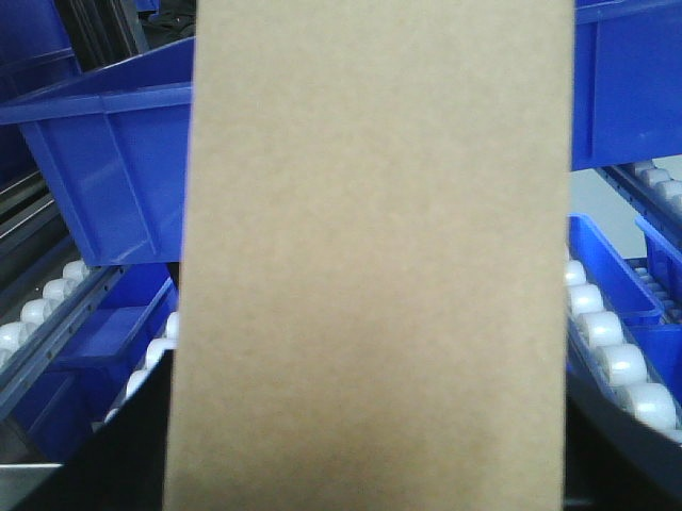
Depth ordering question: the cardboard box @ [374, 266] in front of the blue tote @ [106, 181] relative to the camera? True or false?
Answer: True
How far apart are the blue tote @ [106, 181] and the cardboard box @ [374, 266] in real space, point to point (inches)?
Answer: It comes to 18.9 inches.
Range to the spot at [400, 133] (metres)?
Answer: I'd estimate 0.074 metres.
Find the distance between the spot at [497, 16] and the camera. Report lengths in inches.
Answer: About 2.9 inches from the camera.
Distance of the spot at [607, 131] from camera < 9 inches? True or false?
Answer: False
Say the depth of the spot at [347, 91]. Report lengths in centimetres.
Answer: It's about 7.5 centimetres away.
